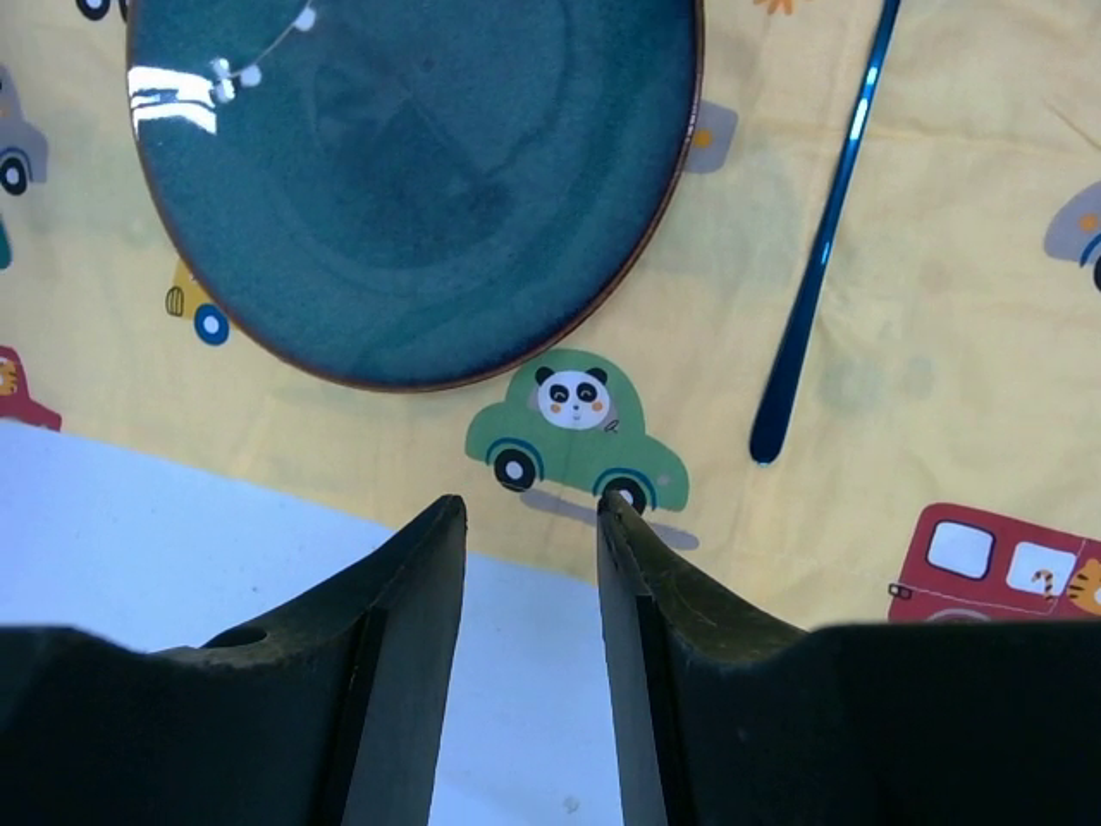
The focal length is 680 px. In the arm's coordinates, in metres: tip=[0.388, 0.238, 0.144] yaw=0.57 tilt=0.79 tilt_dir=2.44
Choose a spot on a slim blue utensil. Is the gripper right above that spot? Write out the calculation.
Slim blue utensil: at (826, 241)
Spot straight below the gripper: (626, 431)
Offset right in the picture: about 0.067 m
Offset up in the picture: about 0.066 m
Picture right, in the arm's axes = (cos(yaw), sin(yaw)) = (cos(0.57), sin(0.57)) = (0.842, 0.540)
Picture up, in the arm's axes = (-sin(yaw), cos(yaw)) = (-0.540, 0.842)
Move = offset right * picture right + offset up * picture up = 0.067 * (0.842, 0.540) + 0.066 * (-0.540, 0.842) = (0.021, 0.092) m
Target = tip + move = (0.388, 0.238) + (0.021, 0.092) = (0.409, 0.330) m
Distance to move = sqrt(0.021^2 + 0.092^2) = 0.094 m
Lined up (within 0.02 m)? 0.094 >= 0.02, so no
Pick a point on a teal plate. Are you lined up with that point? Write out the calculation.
Teal plate: at (413, 172)
Spot straight below the gripper: (626, 431)
Offset right in the picture: about -0.078 m
Offset up in the picture: about 0.097 m
Picture right, in the arm's axes = (cos(yaw), sin(yaw)) = (cos(0.57), sin(0.57)) = (0.842, 0.540)
Picture up, in the arm's axes = (-sin(yaw), cos(yaw)) = (-0.540, 0.842)
Move = offset right * picture right + offset up * picture up = -0.078 * (0.842, 0.540) + 0.097 * (-0.540, 0.842) = (-0.118, 0.040) m
Target = tip + move = (0.388, 0.238) + (-0.118, 0.040) = (0.270, 0.278) m
Distance to move = sqrt((-0.118)^2 + 0.040^2) = 0.125 m
Lined up (within 0.02 m)? 0.125 >= 0.02, so no
